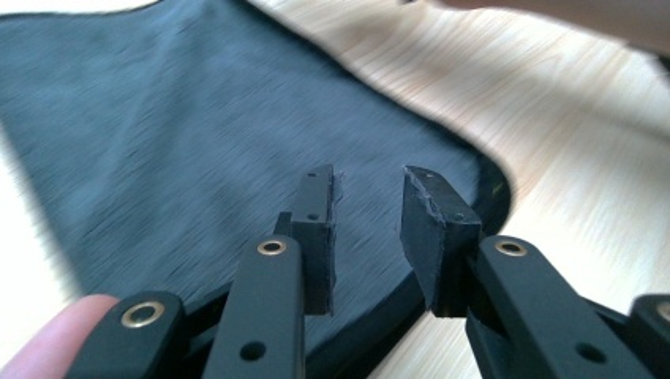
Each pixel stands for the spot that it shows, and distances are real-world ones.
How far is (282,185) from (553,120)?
0.19 meters

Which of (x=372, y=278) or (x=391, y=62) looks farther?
(x=391, y=62)

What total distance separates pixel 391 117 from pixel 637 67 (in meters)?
0.23

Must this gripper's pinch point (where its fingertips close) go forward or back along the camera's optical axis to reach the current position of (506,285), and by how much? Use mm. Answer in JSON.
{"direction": "back", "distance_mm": 54}

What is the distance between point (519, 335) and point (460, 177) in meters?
0.15

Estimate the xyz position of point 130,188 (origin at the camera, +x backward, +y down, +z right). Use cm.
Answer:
(-17.0, -0.1, -10.2)

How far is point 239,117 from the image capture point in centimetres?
20.6

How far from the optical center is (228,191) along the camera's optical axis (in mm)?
173

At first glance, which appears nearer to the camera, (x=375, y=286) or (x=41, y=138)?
(x=375, y=286)

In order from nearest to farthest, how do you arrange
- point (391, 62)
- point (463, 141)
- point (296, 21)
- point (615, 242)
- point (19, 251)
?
point (19, 251), point (615, 242), point (463, 141), point (391, 62), point (296, 21)

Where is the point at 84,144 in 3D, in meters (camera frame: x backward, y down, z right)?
(-0.186, -0.025, -0.137)

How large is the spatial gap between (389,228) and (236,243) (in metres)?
0.07

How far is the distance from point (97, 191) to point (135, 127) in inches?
1.83

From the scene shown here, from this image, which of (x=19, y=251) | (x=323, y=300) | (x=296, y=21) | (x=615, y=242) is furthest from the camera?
(x=296, y=21)

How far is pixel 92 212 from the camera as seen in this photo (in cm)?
16.0

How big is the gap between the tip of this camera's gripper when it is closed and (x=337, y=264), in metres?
0.05

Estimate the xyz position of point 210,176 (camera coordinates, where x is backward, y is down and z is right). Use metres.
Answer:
(-0.179, -0.007, -0.065)

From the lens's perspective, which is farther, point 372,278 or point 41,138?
point 41,138

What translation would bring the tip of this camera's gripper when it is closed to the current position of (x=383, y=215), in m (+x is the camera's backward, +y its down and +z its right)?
(-0.055, 0.005, 0.014)

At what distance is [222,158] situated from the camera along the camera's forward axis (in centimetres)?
18.6

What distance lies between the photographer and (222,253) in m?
0.15

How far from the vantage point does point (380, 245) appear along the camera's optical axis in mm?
158

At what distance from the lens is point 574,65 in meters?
0.28

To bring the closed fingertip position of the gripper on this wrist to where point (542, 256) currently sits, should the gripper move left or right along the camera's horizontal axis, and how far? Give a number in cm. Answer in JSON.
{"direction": "right", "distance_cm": 3.1}

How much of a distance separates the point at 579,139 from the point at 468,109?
7.1cm

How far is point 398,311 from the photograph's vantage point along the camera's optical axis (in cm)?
14.1

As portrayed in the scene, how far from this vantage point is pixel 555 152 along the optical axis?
20.9cm
